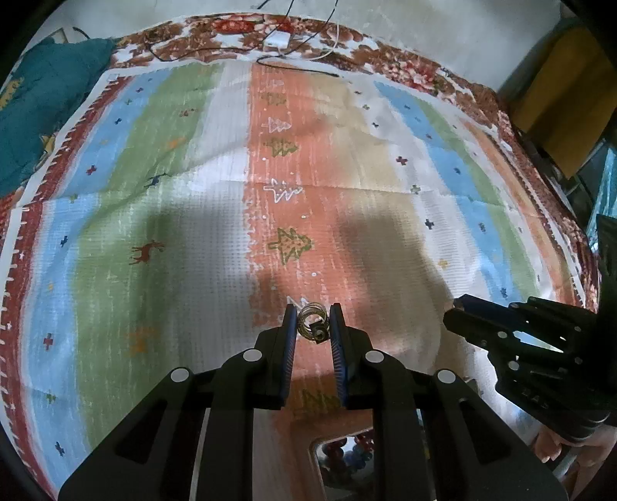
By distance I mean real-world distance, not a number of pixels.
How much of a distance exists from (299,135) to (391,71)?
22.29 inches

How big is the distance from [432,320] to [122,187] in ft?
1.246

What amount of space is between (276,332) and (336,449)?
0.144 meters

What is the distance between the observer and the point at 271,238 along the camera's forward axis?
0.734ft

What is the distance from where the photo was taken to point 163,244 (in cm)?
19.1

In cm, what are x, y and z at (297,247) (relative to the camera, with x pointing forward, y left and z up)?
(22.6, 1.4, 0.6)

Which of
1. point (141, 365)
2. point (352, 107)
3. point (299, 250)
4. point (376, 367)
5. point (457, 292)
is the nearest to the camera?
point (376, 367)

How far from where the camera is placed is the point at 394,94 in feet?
1.584

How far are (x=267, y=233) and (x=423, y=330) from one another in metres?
0.187

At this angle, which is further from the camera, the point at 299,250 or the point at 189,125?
the point at 189,125

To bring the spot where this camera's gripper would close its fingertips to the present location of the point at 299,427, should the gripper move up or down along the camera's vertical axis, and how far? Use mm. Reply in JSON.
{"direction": "down", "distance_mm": 103}

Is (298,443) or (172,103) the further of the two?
(172,103)

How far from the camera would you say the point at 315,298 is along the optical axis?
208 millimetres

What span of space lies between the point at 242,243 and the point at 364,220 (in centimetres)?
13.6

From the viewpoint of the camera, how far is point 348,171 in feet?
0.959

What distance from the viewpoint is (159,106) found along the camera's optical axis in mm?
274

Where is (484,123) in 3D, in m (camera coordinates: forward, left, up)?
(0.674, -0.707, 0.539)

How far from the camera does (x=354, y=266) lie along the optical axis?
23.3 cm

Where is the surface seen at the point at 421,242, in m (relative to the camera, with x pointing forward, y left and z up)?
(0.272, -0.135, 0.015)

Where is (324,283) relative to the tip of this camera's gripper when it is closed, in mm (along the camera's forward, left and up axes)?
(86, -12, 9)

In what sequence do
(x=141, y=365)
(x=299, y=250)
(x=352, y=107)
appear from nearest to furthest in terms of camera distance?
(x=141, y=365)
(x=299, y=250)
(x=352, y=107)

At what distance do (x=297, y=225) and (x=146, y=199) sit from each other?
0.537 ft

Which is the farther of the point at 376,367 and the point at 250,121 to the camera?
the point at 250,121

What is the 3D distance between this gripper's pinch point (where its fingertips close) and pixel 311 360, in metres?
0.072

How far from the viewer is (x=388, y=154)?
0.333 m

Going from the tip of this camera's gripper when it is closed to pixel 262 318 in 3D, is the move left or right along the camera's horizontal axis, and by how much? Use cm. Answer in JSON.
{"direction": "left", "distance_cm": 4.1}

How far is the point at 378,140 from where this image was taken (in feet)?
1.144
